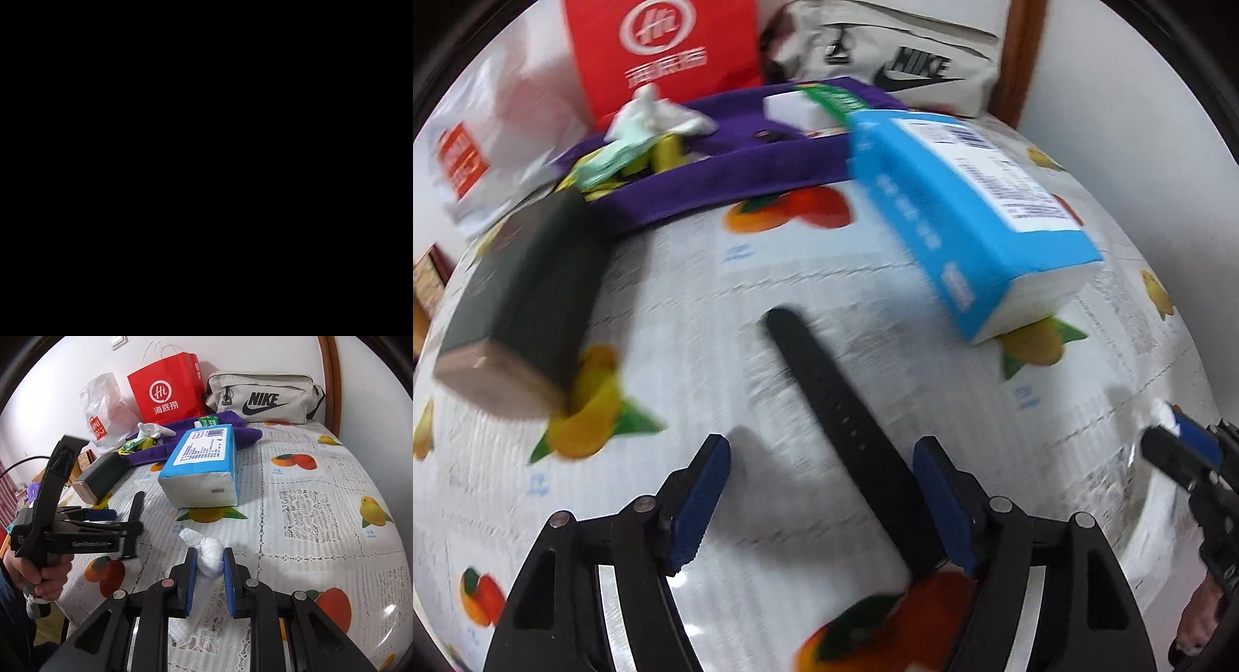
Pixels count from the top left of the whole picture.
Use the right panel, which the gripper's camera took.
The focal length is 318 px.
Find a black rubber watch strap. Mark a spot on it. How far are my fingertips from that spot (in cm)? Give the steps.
Where the fingertips would meet: pixel (820, 442), depth ≈ 13.1 cm
Black rubber watch strap: pixel (826, 398), depth ≈ 12.8 cm
Ahead = object depth − fingertip depth = 12.8 − 13.1 = -0.3 cm
Right of the fingertips ≈ 0.2 cm
Down from the fingertips ≈ -1.9 cm
Distance = √(ahead² + right² + down²) = √((-0.3)² + 0.2² + (-1.9)²) = 1.9 cm
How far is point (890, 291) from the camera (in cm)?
16.0
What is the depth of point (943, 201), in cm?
12.0
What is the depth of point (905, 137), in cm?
13.9
